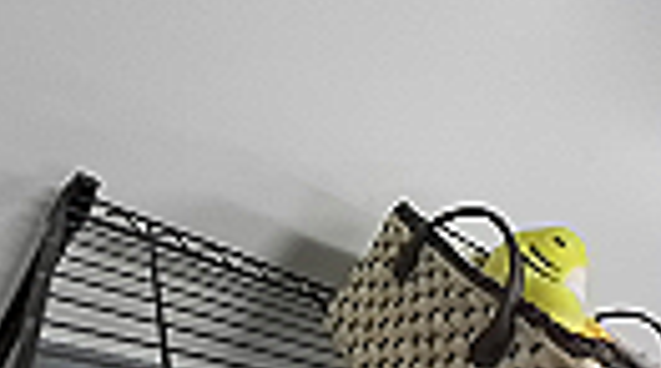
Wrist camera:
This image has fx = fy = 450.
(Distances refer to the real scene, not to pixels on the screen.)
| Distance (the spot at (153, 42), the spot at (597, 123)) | 745 mm |
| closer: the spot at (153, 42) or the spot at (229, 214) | The spot at (153, 42) |
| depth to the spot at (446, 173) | 738 mm |
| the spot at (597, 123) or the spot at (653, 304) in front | The spot at (597, 123) |
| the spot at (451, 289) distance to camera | 427 mm |
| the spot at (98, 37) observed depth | 487 mm |
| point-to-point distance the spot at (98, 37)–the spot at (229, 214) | 259 mm |
